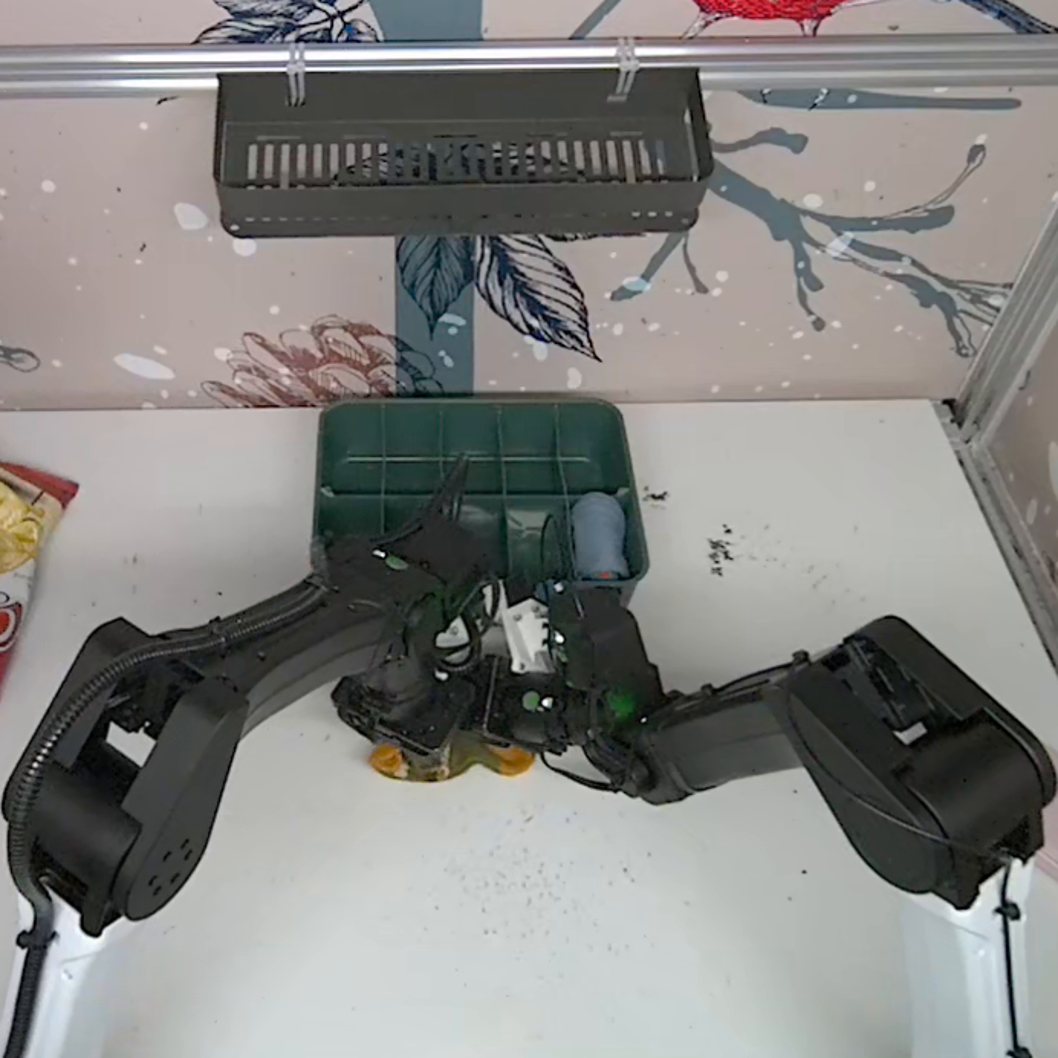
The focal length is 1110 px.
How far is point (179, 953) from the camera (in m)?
0.870
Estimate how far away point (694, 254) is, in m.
1.129
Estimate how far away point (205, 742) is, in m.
0.538
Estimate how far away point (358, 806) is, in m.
0.941
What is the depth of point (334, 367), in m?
1.229
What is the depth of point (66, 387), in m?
1.234
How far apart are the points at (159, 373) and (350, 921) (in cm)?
63.4
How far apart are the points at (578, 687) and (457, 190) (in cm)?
50.4
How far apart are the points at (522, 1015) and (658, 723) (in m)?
0.262
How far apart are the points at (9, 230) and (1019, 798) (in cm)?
96.3
